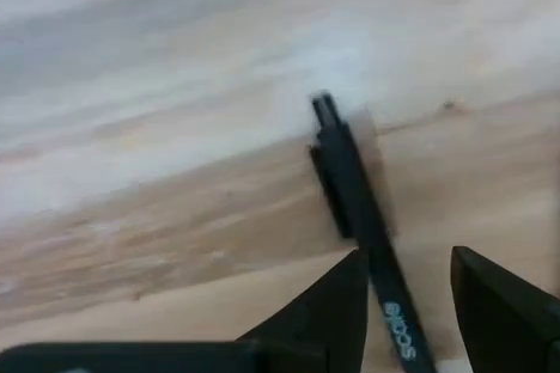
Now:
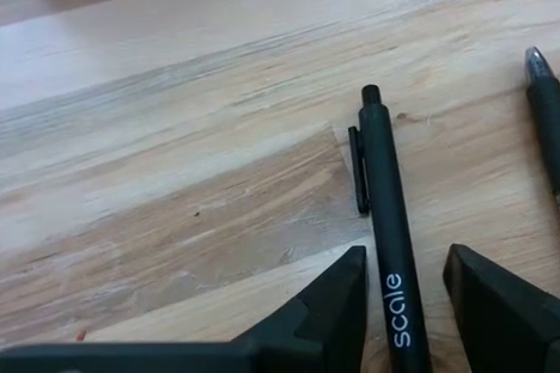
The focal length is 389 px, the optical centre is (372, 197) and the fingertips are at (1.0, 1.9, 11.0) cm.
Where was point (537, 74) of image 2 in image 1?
out of view
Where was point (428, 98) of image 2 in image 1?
[481, 87]
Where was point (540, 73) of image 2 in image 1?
out of view
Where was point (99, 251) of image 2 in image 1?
[136, 222]
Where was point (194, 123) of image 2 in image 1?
[210, 85]
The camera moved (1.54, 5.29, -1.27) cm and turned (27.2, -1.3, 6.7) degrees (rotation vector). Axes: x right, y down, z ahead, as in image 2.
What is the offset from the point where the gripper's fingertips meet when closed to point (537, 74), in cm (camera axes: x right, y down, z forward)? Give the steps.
In image 1: out of view, so can't triangulate
Depth ≈ 12.5 cm
Right of the camera = (x - centre x) · depth / focal length = (537 - 372) · 12.5 / 389 = 5.3 cm
Down from the camera = (y - centre y) · depth / focal length = (74 - 197) · 12.5 / 389 = -4.0 cm
From the fingertips = (right, down, depth) - fingertips = (5.3, -4.0, 12.5) - (1.0, 1.9, 11.0) = (4.3, -5.9, 1.5) cm
Between the fingers? no
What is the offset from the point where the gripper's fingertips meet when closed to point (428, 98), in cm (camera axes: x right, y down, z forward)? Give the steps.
In image 1: (481, 87)
Lens distortion: small
With the camera's turn undone = (481, 87) rotated by (-27.2, 1.3, -6.7) degrees = (485, 263)
Shift in y = 263 - 98 = 165 px
Pixels from centre = 263 - 197 = 66 px
Depth = (focal length · move down - pixels from centre · move ahead) / shift = (389 · 5.29 - 66 · (-1.27)) / 165 = (2057.81 - (-83.82)) / 165 = 2141.63 / 165 = 13.0 cm
Right of the camera = (x - centre x) · depth / focal length = (428 - 372) · 13.0 / 389 = 1.9 cm
Down from the camera = (y - centre y) · depth / focal length = (98 - 197) · 13.0 / 389 = -3.3 cm
From the fingertips = (right, down, depth) - fingertips = (1.9, -3.3, 13.0) - (1.0, 1.9, 11.0) = (0.9, -5.2, 2.0) cm
Between the fingers? no
